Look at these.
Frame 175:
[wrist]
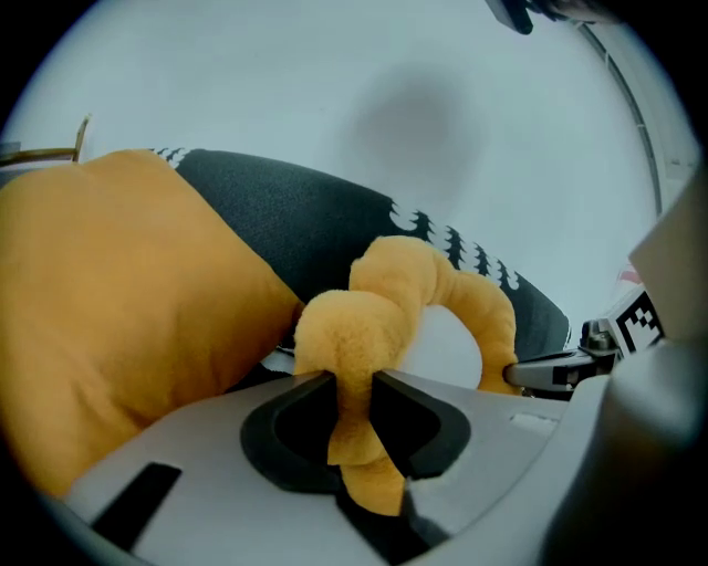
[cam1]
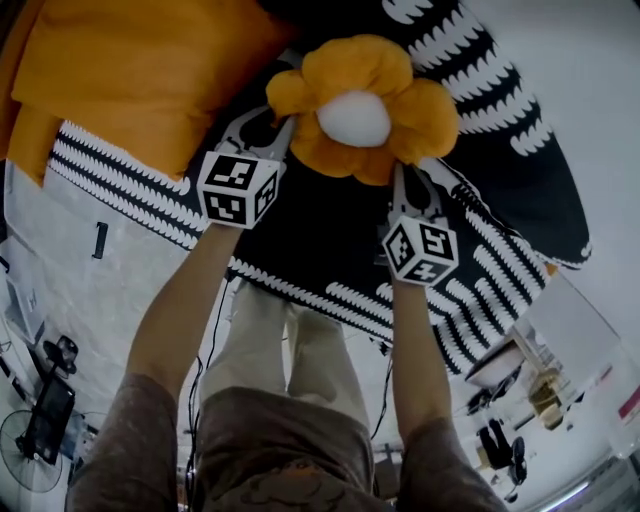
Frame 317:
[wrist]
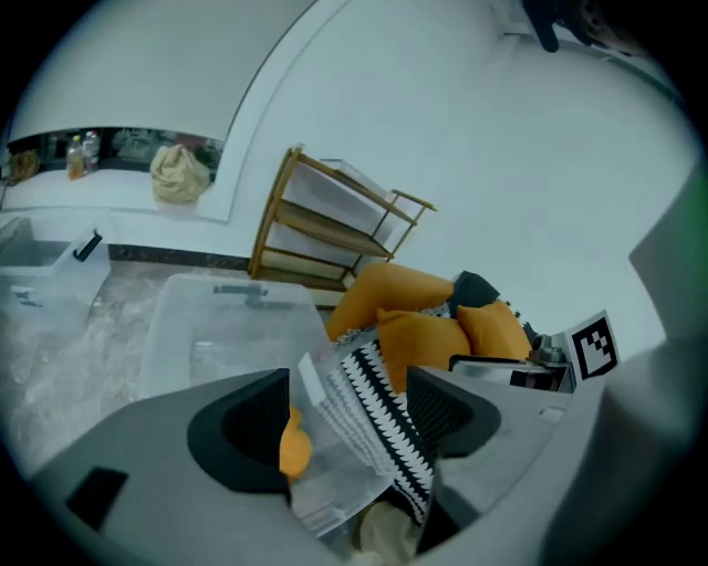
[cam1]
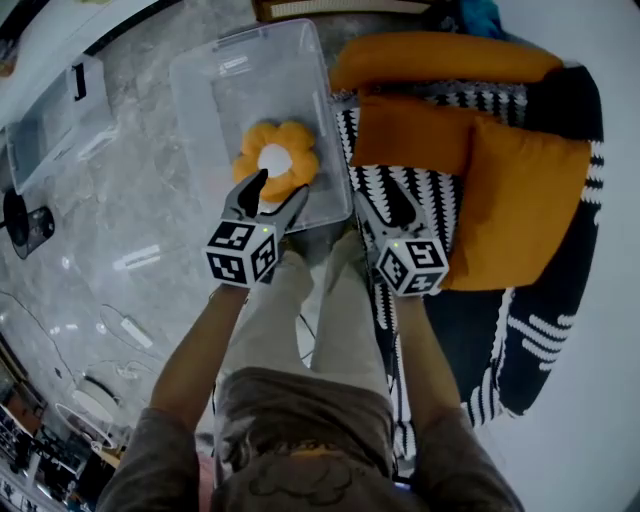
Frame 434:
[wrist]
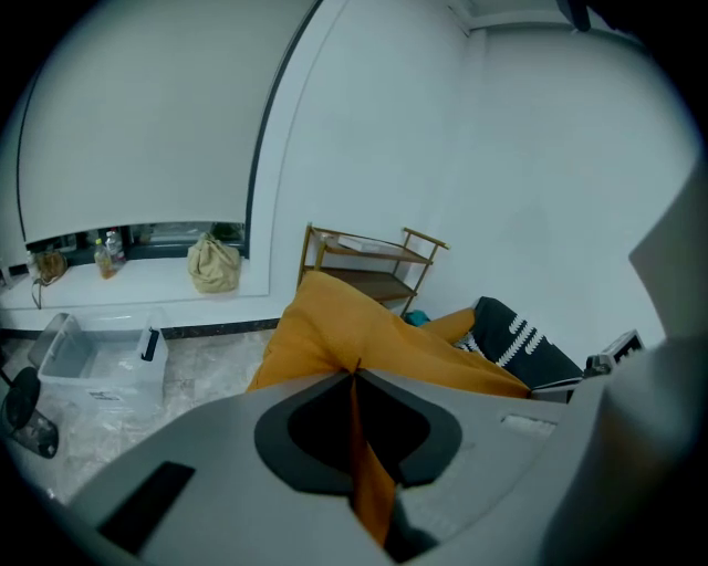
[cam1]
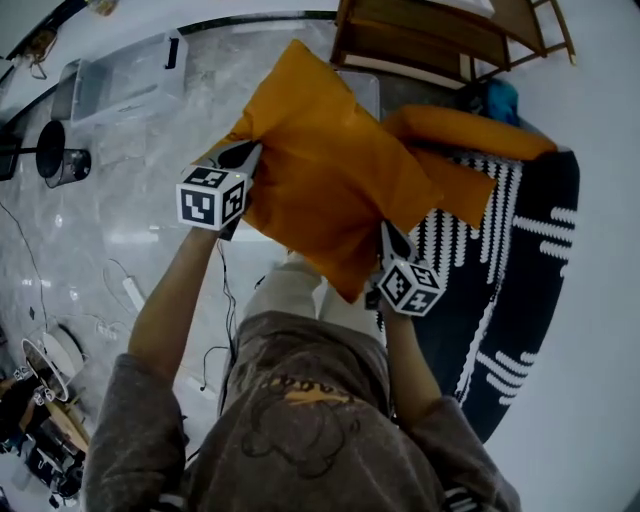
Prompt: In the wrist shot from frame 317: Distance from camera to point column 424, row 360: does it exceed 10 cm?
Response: yes

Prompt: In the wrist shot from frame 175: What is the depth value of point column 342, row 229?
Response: Point column 342, row 229 sits 22.8 cm from the camera.

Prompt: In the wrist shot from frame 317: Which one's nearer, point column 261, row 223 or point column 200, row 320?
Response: In the depth comparison of point column 261, row 223 and point column 200, row 320, the closer one is point column 200, row 320.

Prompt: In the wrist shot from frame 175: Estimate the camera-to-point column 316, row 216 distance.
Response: Looking through the camera, point column 316, row 216 is about 22.9 cm away.

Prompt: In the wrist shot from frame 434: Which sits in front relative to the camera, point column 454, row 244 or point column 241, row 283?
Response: Of point column 454, row 244 and point column 241, row 283, nearest the camera position is point column 241, row 283.

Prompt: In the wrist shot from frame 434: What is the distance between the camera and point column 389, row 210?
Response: Point column 389, row 210 is at a depth of 99.0 cm.

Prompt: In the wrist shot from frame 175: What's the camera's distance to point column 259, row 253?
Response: The estimated depth of point column 259, row 253 from the camera is 20.9 cm.

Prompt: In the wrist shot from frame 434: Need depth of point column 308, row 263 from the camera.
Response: The camera is separated from point column 308, row 263 by 93.4 cm.

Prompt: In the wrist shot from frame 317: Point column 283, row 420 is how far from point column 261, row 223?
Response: Measured in 3D, the distance from point column 261, row 223 to point column 283, row 420 is 88.6 cm.

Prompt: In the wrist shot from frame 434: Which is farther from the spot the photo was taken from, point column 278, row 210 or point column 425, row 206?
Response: Given point column 278, row 210 and point column 425, row 206, the farther one from the lens is point column 425, row 206.

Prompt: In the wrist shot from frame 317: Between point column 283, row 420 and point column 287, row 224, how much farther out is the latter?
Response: The distance from the camera to point column 287, row 224 exceeds that to point column 283, row 420 by 49.4 cm.

